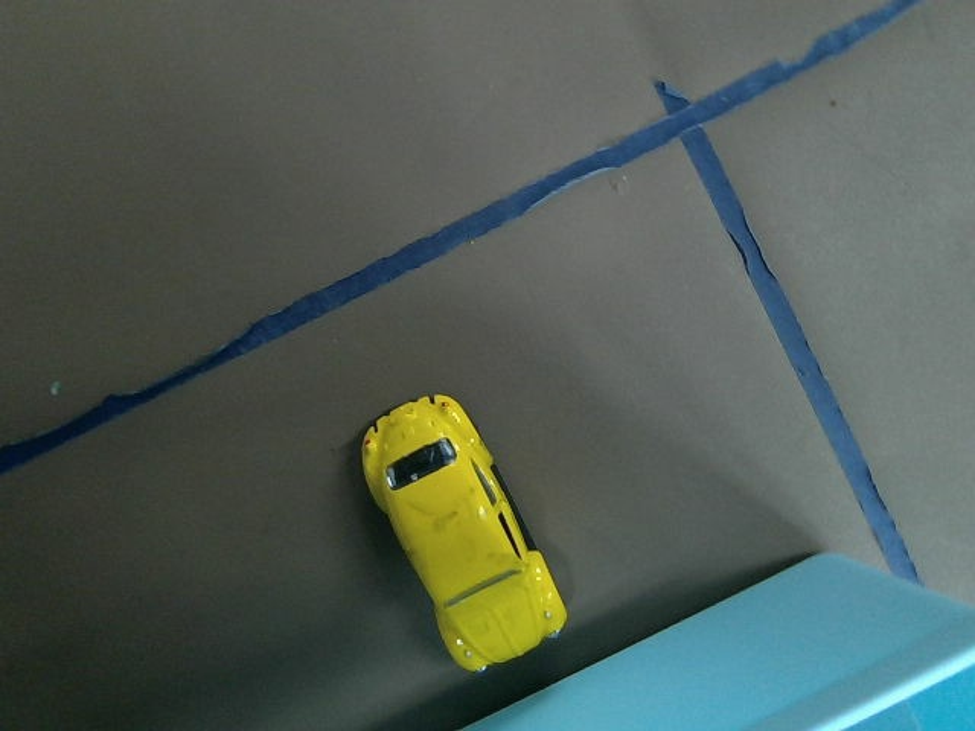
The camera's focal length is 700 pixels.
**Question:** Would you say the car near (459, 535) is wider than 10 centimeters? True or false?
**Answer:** false

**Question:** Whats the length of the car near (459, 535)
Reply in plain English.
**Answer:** At its longest, the car near (459, 535) measures roughly 10.2 centimeters.

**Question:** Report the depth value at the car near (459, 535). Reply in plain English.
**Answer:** Looking through the camera, the car near (459, 535) is about 24.6 centimeters away.

